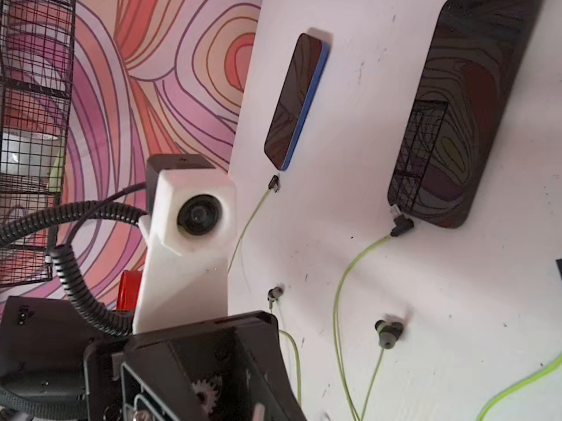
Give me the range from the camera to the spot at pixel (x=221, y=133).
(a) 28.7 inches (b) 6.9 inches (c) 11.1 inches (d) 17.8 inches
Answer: a
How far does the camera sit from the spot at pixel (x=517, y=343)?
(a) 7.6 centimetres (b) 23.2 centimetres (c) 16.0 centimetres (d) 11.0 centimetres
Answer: b
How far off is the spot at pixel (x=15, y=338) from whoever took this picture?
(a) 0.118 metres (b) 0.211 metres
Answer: b
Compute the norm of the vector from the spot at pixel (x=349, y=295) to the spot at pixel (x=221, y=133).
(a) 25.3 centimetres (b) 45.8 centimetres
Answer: b
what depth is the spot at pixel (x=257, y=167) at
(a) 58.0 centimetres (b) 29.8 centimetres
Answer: a
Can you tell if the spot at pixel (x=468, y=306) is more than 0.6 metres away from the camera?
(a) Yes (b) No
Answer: b
